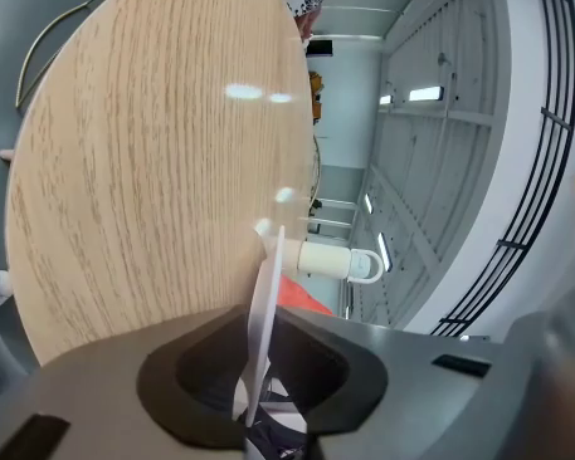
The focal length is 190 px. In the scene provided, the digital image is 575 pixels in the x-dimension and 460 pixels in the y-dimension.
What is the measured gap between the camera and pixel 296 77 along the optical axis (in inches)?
8.03

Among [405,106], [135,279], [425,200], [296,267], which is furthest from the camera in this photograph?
[405,106]

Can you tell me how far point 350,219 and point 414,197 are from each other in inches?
103.00

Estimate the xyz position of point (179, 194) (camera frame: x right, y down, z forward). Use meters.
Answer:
(-0.037, -0.012, 0.057)

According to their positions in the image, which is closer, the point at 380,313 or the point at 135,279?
the point at 135,279

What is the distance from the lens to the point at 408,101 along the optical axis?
3.16m

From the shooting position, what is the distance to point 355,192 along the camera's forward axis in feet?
19.44

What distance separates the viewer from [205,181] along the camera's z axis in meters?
0.07

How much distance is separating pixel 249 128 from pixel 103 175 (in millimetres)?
87

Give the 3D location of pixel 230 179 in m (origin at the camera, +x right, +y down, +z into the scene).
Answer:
(-0.028, -0.026, 0.090)

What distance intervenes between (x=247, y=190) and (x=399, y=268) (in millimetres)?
3838

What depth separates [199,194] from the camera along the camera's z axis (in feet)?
0.22

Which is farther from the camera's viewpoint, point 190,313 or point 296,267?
point 296,267

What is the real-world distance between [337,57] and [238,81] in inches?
242.97

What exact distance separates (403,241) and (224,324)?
3.89 meters

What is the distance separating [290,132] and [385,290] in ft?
13.53

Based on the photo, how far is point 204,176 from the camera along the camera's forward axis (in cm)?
6.9

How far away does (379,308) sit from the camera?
361.3 centimetres

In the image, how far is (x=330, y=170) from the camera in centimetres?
571.7

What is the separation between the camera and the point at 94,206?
0.03 metres

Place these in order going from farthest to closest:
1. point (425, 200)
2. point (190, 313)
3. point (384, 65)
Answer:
point (384, 65) > point (425, 200) > point (190, 313)

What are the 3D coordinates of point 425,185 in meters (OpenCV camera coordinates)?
(2.282, -0.679, 2.785)

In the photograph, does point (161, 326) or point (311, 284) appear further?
point (311, 284)
